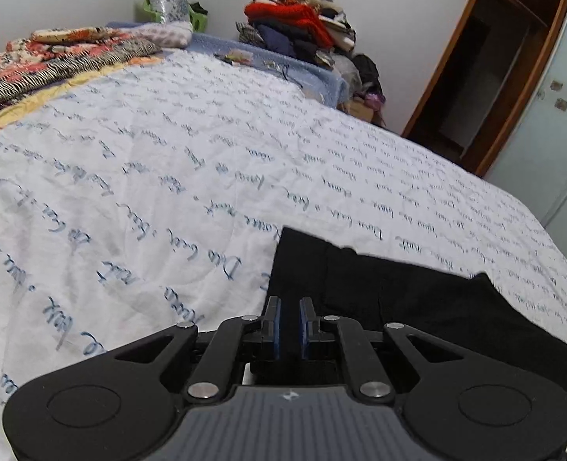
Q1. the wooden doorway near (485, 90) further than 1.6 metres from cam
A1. Yes

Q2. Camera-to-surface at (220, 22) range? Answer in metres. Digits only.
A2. 2.28

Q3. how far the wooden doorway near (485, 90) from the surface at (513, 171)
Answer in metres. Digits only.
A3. 2.56

